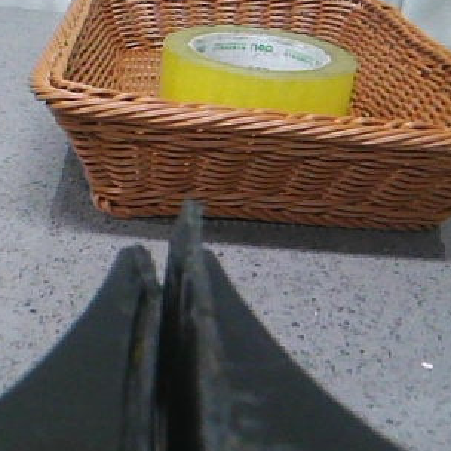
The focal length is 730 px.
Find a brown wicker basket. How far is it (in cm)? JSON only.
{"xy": [433, 131], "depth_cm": 31.2}
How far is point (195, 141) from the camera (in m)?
0.311
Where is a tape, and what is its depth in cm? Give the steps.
Location: (272, 74)
Opposite edges: (161, 59), (353, 78)
Size in the image = √((353 - 161)² + (78 - 59)²) = 193 px
Actual size ≈ 10.5 cm
Depth = focal length × actual size / size in the image = 730 × 10.5 / 193 = 39.7 cm
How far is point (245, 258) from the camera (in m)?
0.327
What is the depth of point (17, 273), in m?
0.299
